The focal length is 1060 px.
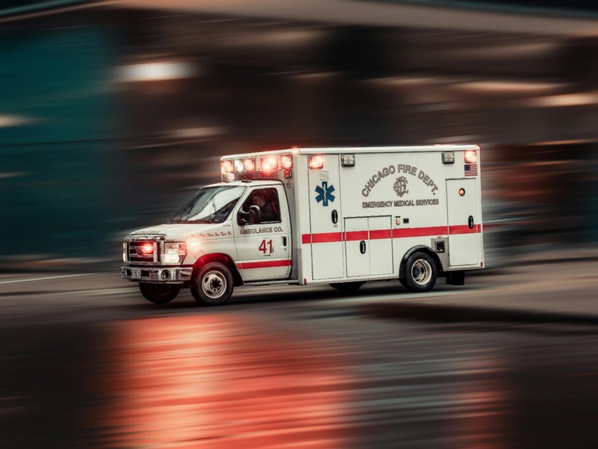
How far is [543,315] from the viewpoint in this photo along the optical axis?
14.7 m

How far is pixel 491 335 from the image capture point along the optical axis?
41.1 feet

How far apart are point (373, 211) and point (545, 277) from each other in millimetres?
5301

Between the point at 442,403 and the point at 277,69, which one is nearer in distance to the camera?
the point at 442,403

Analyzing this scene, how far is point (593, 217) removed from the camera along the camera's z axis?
31.6 m

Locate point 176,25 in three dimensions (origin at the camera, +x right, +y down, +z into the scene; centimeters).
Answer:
(-317, -516, 2743)

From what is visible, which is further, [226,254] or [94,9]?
[94,9]

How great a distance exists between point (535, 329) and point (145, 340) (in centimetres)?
480

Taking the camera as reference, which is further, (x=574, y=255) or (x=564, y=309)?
(x=574, y=255)

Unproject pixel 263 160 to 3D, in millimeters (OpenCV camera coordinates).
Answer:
(-621, -1126, 18498)

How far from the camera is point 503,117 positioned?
30614 millimetres

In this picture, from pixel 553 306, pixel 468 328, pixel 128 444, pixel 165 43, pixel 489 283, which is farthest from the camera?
pixel 165 43

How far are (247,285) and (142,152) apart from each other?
425 inches

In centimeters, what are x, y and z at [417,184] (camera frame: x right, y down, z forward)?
(213, -72, 1902)

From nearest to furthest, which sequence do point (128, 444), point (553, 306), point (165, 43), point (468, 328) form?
point (128, 444) → point (468, 328) → point (553, 306) → point (165, 43)

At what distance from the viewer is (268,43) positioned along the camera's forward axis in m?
28.1

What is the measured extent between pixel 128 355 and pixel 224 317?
3.92 m

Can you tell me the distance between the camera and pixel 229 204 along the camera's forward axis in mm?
17730

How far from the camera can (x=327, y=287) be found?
21.1 m

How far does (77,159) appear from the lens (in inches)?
1102

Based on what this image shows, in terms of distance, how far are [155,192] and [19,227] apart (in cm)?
406

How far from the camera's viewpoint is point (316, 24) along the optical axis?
2836 cm

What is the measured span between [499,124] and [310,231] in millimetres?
14135
